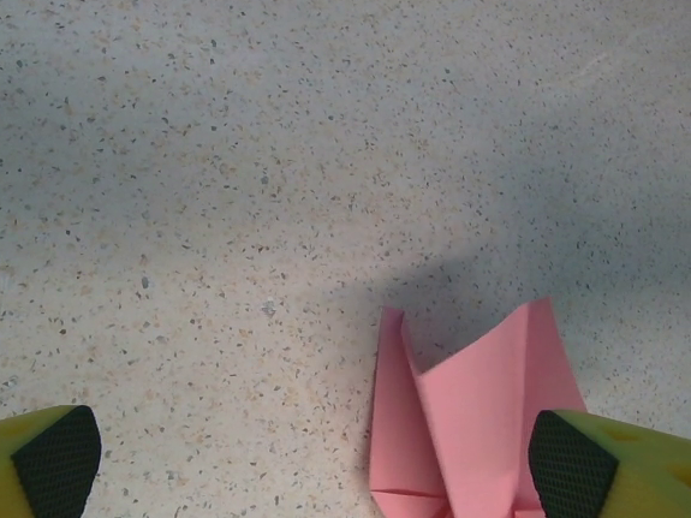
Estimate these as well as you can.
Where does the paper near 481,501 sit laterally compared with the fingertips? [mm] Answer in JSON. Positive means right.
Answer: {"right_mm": 95}
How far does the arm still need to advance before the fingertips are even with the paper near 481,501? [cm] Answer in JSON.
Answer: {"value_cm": 10.5}
